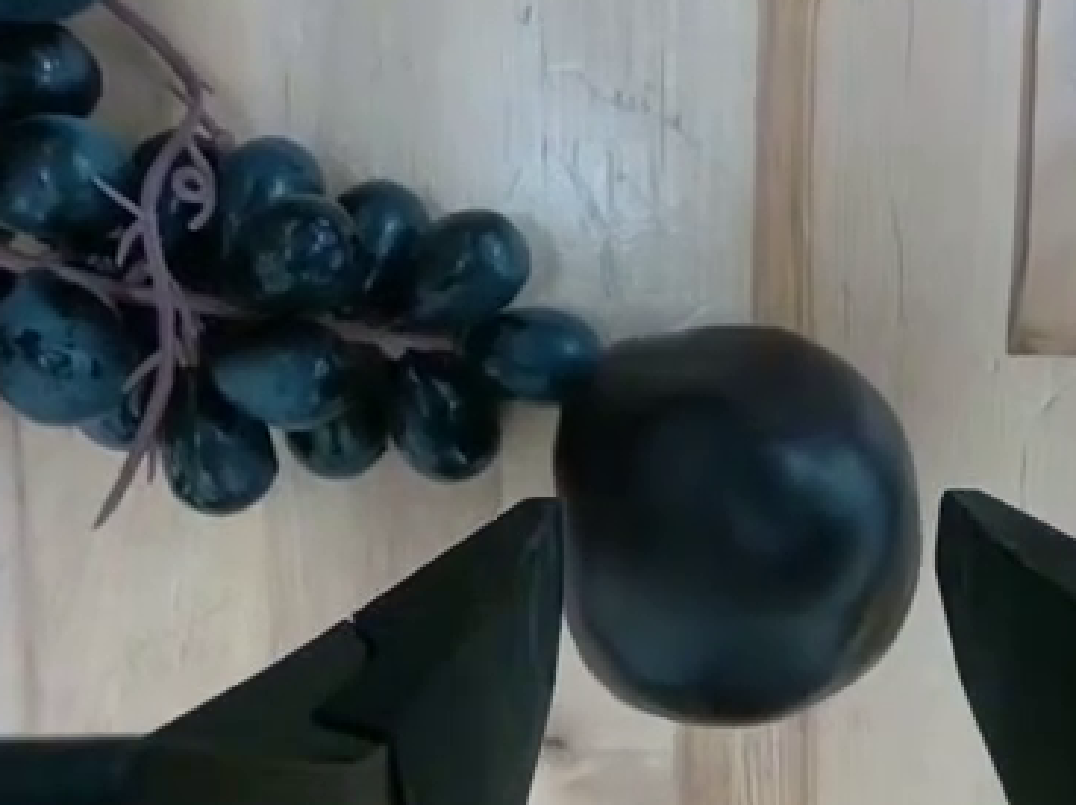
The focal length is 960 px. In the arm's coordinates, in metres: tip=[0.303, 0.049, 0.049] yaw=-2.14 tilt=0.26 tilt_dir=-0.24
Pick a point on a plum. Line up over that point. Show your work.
Plum: pixel (742, 524)
Where the gripper would land: (771, 523)
Offset right in the image ≈ -0.004 m
Offset up in the image ≈ 0.000 m
Image right, in the arm's axes = (cos(yaw), sin(yaw)) = (cos(-2.14), sin(-2.14)) = (-0.539, -0.842)
Image up, in the arm's axes = (-sin(yaw), cos(yaw)) = (0.842, -0.539)
Move = offset right * image right + offset up * image up = -0.004 * (-0.539, -0.842) + 0.000 * (0.842, -0.539) = (0.002, 0.003) m
Target = tip + move = (0.303, 0.049) + (0.002, 0.003) = (0.305, 0.052) m
Length of the move = sqrt(0.002^2 + 0.003^2) = 0.004 m
Lined up already (within 0.02 m)? 0.004 < 0.02, so yes
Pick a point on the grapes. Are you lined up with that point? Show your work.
Grapes: pixel (92, 309)
Where the gripper would land: (771, 523)
Offset right in the image ≈ -0.094 m
Offset up in the image ≈ 0.026 m
Image right, in the arm's axes = (cos(yaw), sin(yaw)) = (cos(-2.14), sin(-2.14)) = (-0.539, -0.842)
Image up, in the arm's axes = (-sin(yaw), cos(yaw)) = (0.842, -0.539)
Move = offset right * image right + offset up * image up = -0.094 * (-0.539, -0.842) + 0.026 * (0.842, -0.539) = (0.073, 0.065) m
Target = tip + move = (0.303, 0.049) + (0.073, 0.065) = (0.376, 0.114) m
Length of the move = sqrt(0.073^2 + 0.065^2) = 0.098 m
Lined up (within 0.02 m)? 0.098 >= 0.02, so no
